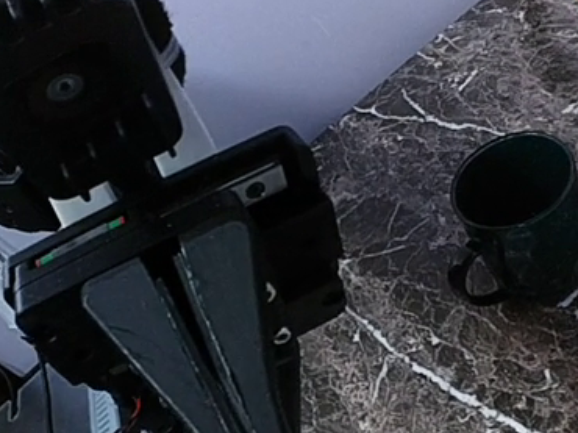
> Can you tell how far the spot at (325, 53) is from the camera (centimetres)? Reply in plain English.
Roughly 70.1cm.
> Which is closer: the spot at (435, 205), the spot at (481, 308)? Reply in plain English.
The spot at (481, 308) is nearer.
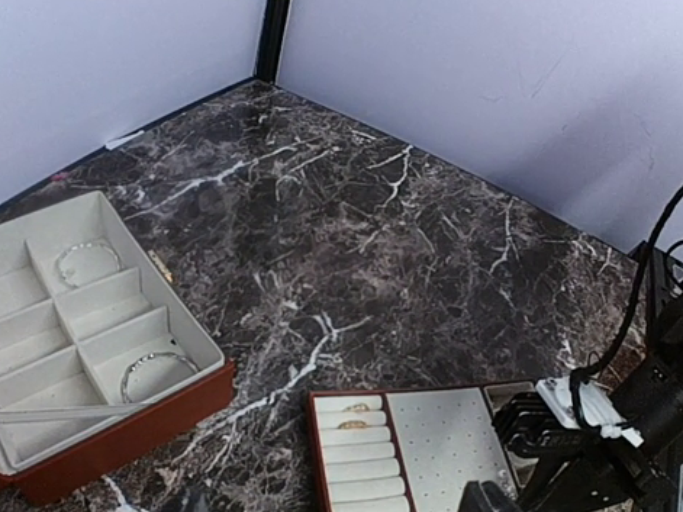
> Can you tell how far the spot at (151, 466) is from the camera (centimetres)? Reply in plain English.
Roughly 31.9cm.
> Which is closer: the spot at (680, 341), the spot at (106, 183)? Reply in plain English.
The spot at (680, 341) is nearer.
